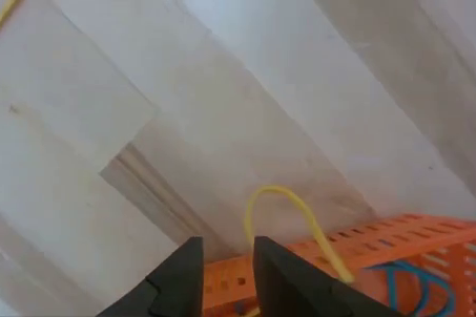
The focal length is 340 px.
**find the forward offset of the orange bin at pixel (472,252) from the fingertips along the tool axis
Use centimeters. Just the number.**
3.7

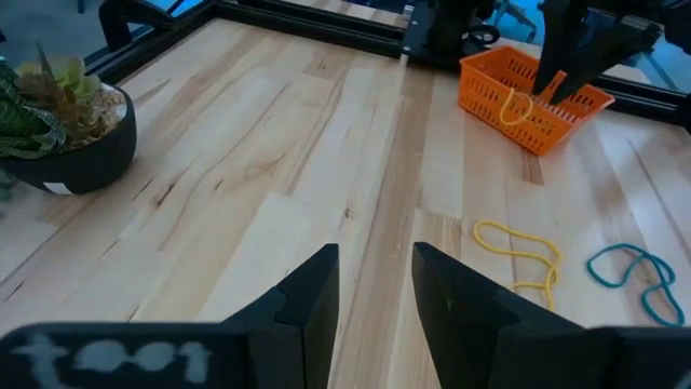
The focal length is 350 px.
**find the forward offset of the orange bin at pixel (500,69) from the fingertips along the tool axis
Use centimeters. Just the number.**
40.2

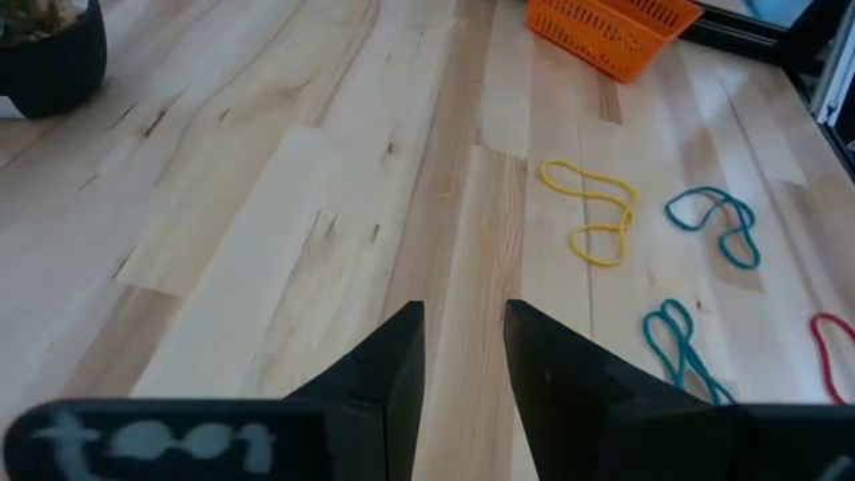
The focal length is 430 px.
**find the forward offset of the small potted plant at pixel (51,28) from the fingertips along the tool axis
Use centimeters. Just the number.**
16.7

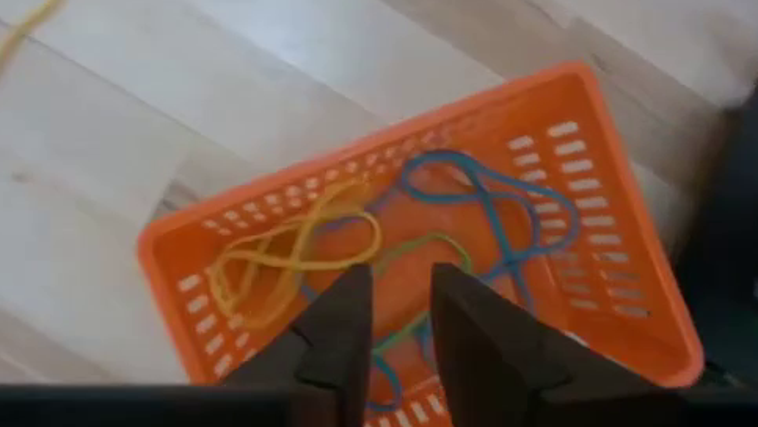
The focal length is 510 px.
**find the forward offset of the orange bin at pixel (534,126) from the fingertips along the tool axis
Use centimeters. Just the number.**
9.6

